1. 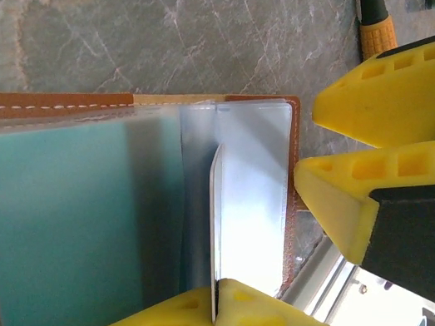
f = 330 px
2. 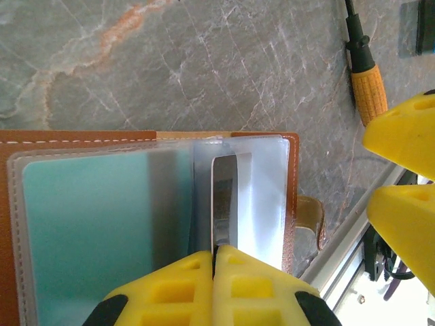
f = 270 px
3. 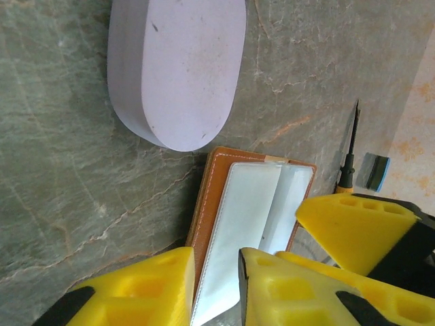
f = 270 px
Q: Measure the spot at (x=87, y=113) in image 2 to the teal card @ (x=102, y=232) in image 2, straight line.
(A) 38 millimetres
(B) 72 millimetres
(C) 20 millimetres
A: A
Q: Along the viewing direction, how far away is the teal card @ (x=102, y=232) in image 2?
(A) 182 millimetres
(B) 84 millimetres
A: B
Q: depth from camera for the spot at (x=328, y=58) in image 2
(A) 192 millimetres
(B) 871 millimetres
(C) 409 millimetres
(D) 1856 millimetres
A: A
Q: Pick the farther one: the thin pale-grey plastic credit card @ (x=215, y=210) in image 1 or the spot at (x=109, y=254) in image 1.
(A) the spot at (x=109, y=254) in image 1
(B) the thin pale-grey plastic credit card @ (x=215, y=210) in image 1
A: B
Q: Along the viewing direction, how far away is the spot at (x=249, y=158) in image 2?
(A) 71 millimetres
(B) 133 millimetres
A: B
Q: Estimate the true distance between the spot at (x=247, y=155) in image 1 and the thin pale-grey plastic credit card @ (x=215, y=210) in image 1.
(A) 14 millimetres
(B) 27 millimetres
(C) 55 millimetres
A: B
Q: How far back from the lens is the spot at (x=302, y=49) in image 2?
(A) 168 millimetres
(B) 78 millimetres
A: A
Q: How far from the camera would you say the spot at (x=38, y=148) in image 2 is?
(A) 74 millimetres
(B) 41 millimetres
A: A
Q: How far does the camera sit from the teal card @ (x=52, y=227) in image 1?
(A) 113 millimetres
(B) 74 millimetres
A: B
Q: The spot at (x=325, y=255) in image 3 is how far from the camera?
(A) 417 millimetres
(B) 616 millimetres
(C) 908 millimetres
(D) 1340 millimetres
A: A
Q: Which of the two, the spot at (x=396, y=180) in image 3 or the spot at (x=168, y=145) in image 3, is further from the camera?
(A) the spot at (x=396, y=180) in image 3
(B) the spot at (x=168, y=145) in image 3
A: A
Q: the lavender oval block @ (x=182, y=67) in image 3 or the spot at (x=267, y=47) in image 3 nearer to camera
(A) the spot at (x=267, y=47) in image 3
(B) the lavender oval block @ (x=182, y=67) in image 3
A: B
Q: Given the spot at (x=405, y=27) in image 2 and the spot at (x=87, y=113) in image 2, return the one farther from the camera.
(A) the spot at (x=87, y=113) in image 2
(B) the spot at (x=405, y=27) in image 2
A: B
